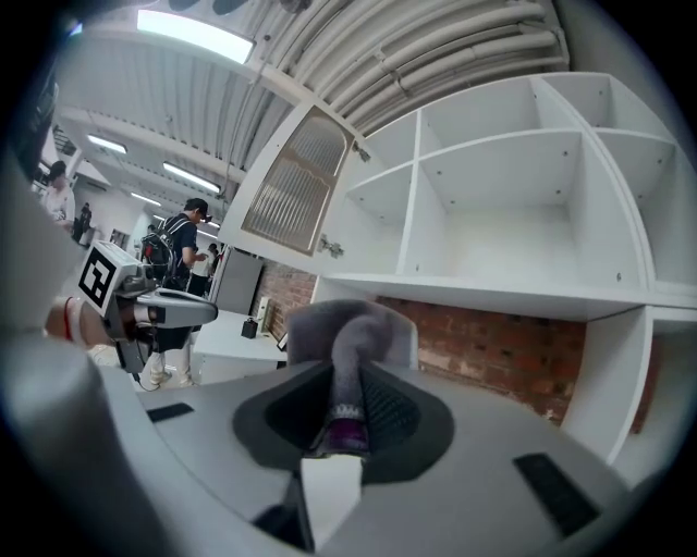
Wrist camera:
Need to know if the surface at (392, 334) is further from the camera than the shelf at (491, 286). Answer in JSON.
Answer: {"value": false}
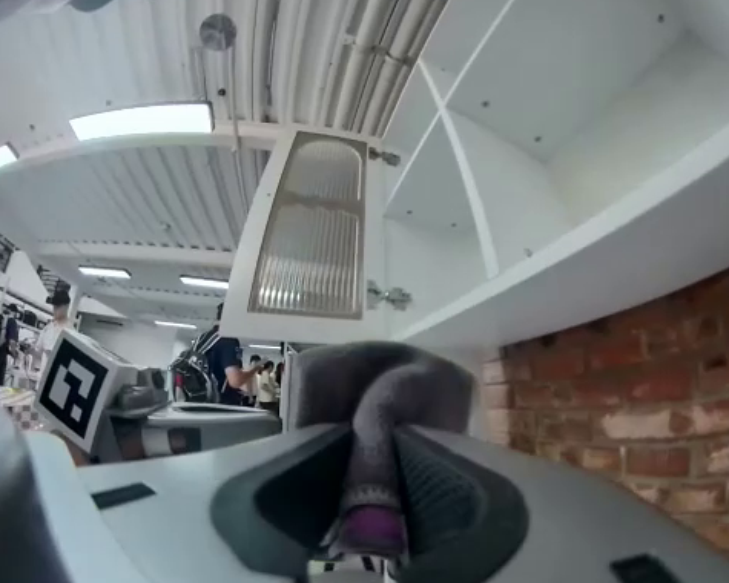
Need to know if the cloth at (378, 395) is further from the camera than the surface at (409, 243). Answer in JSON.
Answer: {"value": false}
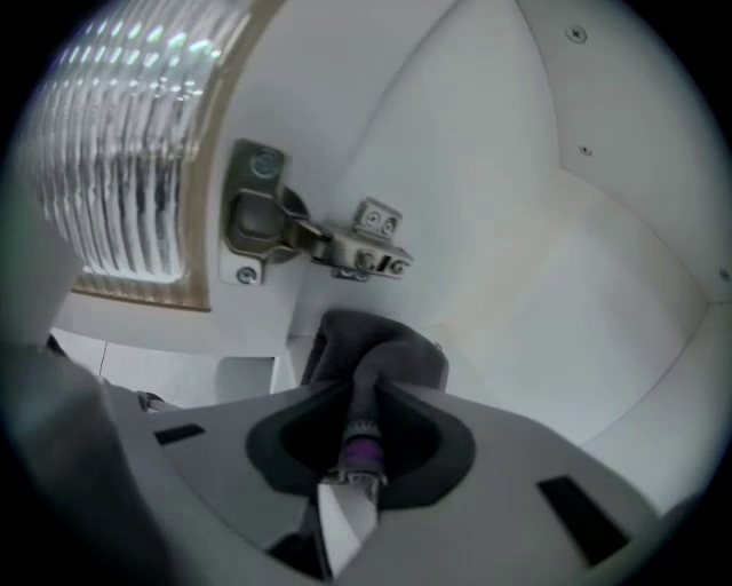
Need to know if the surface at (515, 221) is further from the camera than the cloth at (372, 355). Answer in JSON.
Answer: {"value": true}
